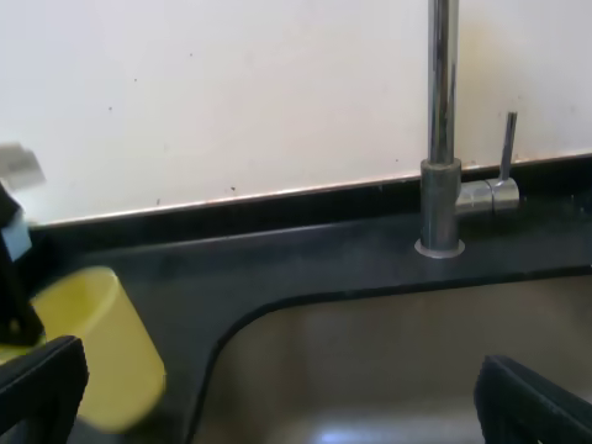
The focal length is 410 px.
Prompt: If the yellow cup were spun around to face directly away from the faucet, which side of the picture would it be facing, right or left?
Response: left

Prompt: Does nudging the yellow cup on its right side, as the camera sees it, move it closer or farther, relative to the faucet?
Response: farther

Prompt: If the picture were flipped upside down, would the yellow cup be above the faucet?
Response: yes

